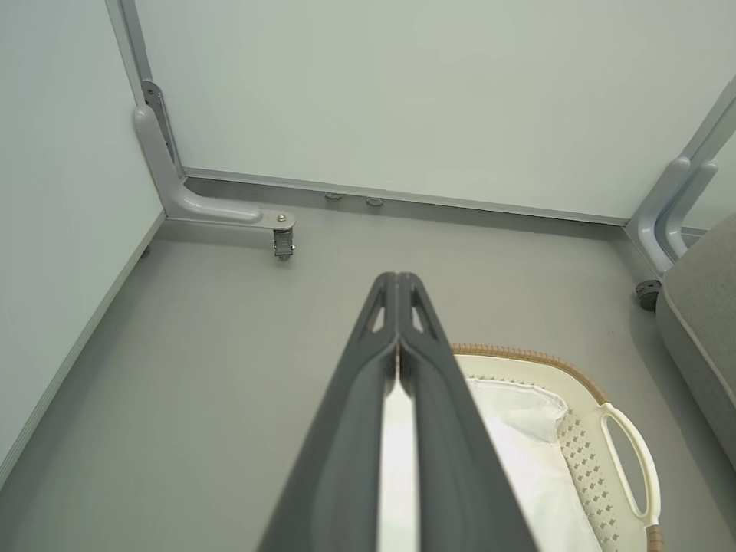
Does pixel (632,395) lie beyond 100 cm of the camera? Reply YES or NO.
NO
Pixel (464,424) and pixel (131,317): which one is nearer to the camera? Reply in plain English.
The nearer to the camera, of pixel (464,424) and pixel (131,317), is pixel (464,424).
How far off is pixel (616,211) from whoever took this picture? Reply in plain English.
The distance from the camera to pixel (616,211) is 76.1 cm.
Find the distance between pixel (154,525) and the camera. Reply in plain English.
Pixel (154,525) sits 41.1 cm from the camera.
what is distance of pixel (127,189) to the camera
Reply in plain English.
Looking through the camera, pixel (127,189) is about 51.6 cm away.
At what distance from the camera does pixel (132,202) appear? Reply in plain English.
From the viewpoint of this photo, pixel (132,202) is 53.0 cm away.
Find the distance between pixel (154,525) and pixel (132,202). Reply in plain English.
The vector from pixel (154,525) to pixel (132,202) has a length of 40.4 cm.
